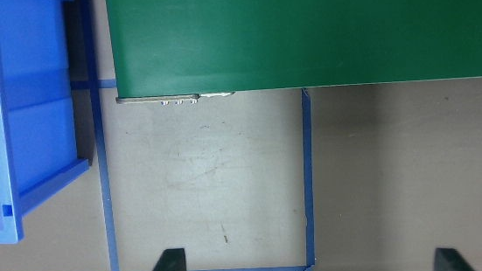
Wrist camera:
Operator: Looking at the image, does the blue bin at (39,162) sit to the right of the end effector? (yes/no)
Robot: No.
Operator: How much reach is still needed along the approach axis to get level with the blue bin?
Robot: ~9.0 in.
